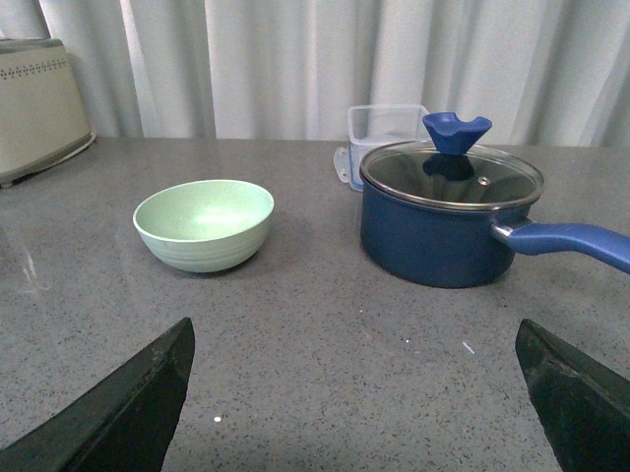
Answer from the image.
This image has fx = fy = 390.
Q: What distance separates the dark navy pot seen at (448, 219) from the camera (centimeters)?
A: Maybe 32 centimetres.
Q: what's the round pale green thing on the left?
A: it's a bowl.
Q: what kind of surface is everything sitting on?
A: a grey speckled tabletop
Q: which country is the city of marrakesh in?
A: marrakesh is in morocco.
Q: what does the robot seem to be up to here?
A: it looks like it's getting ready to handle some kitchen items, though nothing is in its grip yet.
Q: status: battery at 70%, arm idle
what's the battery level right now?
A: the battery is at 70%.
